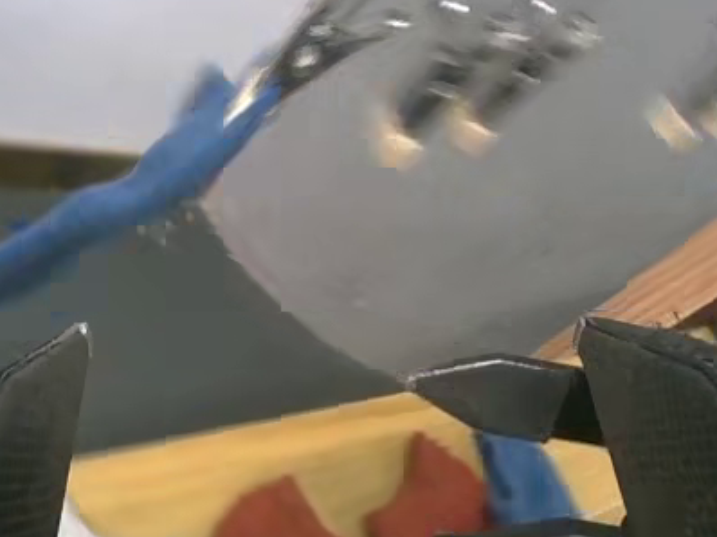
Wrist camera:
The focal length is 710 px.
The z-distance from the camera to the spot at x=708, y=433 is 79 millimeters.
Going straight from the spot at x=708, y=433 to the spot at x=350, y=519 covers 265 millimeters.
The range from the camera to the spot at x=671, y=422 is 86 millimeters.
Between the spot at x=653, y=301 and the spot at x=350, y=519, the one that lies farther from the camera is the spot at x=653, y=301.
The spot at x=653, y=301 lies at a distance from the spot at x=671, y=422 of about 528 millimeters.
